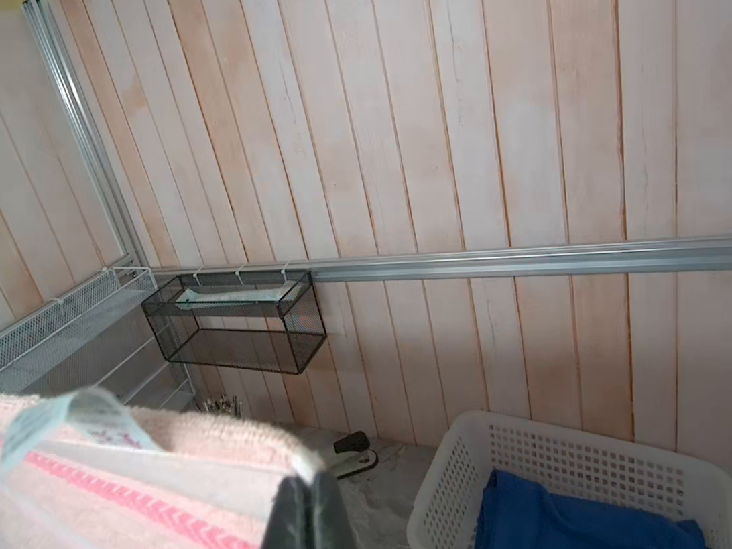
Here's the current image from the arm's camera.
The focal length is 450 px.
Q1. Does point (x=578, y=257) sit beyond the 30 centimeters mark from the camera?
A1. Yes.

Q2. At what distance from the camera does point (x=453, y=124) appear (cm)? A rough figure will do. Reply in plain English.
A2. Depth: 65 centimeters.

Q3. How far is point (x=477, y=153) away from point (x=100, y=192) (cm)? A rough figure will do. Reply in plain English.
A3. Close to 76 centimeters.

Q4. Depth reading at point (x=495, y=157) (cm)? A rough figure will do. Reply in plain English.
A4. I'd estimate 65 centimeters.

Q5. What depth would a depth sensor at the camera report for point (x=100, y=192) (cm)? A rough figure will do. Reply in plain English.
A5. I'd estimate 90 centimeters.

